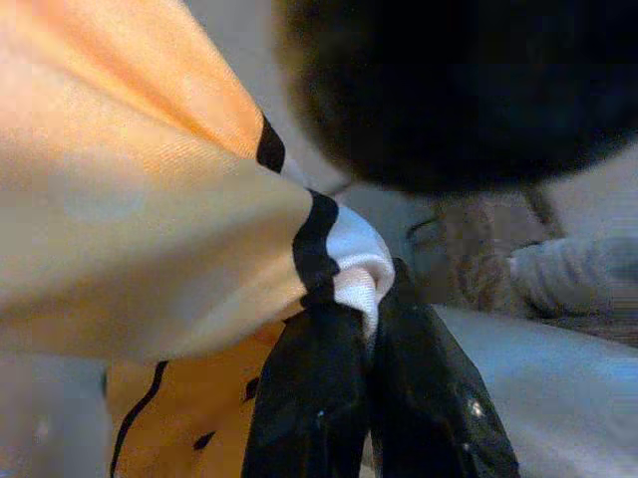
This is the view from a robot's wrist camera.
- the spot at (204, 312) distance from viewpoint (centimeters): 6.9
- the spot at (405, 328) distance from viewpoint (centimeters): 6.8
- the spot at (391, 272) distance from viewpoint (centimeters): 7.4
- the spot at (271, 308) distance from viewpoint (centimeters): 6.8
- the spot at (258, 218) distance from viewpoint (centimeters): 6.7
